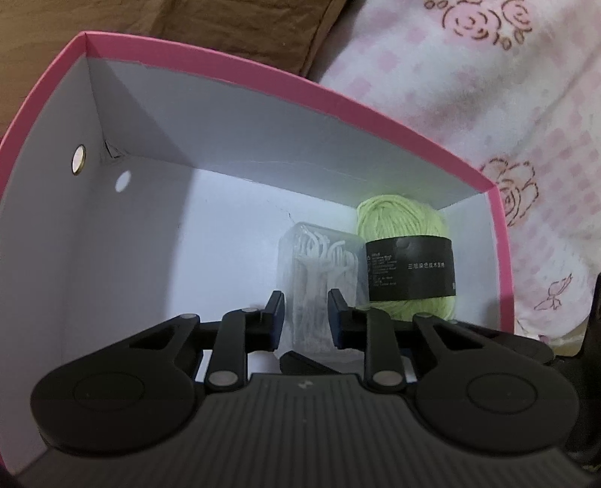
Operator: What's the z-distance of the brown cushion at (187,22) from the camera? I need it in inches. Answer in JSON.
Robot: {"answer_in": 4.1}
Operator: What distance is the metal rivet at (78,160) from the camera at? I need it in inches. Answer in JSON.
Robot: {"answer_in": 4.8}
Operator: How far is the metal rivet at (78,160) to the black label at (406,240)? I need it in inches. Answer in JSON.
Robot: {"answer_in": 8.4}
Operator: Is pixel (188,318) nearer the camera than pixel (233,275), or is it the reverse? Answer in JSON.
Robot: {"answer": "pixel (188,318)"}
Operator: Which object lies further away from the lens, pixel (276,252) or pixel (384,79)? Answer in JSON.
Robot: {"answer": "pixel (276,252)"}
